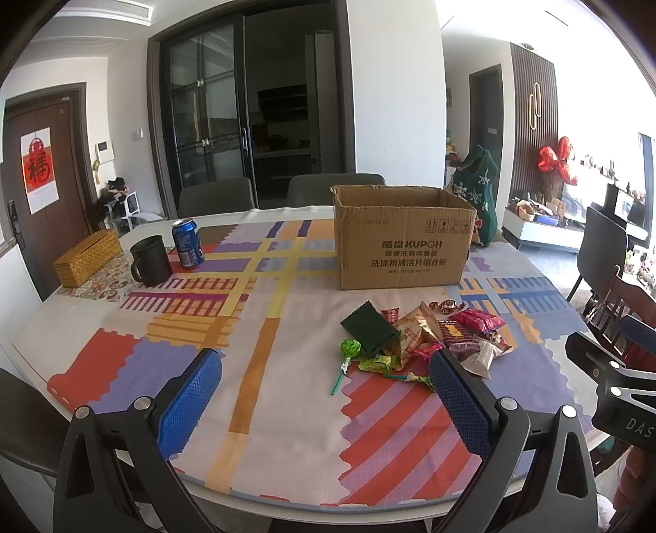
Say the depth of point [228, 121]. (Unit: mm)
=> Roughly 1459mm.
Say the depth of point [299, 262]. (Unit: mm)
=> Roughly 525mm.
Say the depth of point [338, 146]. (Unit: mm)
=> Roughly 1543mm.
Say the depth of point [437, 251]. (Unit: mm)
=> Roughly 383mm.
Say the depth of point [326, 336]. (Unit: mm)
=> Roughly 342mm.
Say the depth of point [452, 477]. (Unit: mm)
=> Roughly 159mm.
